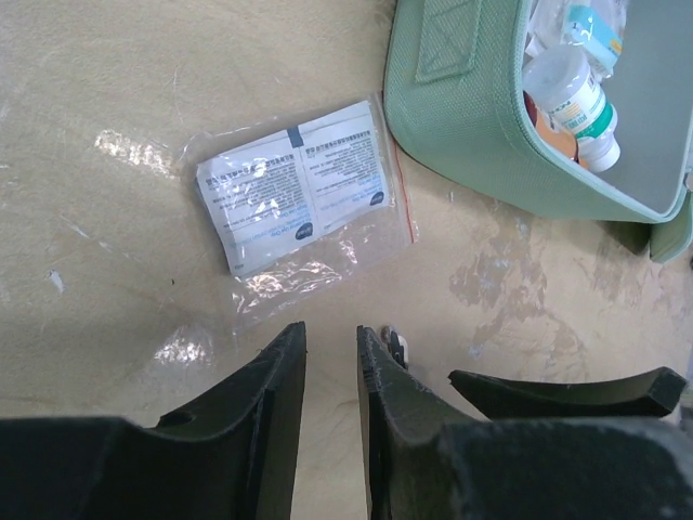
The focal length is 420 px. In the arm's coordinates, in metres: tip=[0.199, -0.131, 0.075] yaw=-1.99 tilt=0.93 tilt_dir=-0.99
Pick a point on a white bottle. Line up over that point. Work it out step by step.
White bottle: pixel (561, 86)
Spot straight below the gripper: (254, 303)
Gap right in the picture ≈ 0.184 m
Gap up in the picture ≈ 0.123 m
Picture right, in the arm's axes = (cos(yaw), sin(yaw)) = (cos(-1.99), sin(-1.99)) = (-0.407, -0.913)
Picture up, in the arm's axes = (-sin(yaw), cos(yaw)) = (0.913, -0.407)
Move = gap right * picture right + gap up * picture up = 0.184 * (-0.407, -0.913) + 0.123 * (0.913, -0.407) = (0.037, -0.218) m
New position = tip + move = (0.199, -0.131) + (0.037, -0.218) = (0.236, -0.349) m
Length of the move = sqrt(0.037^2 + (-0.218)^2) = 0.221 m
Already lined up (within 0.02 m)? 0.221 >= 0.02, so no
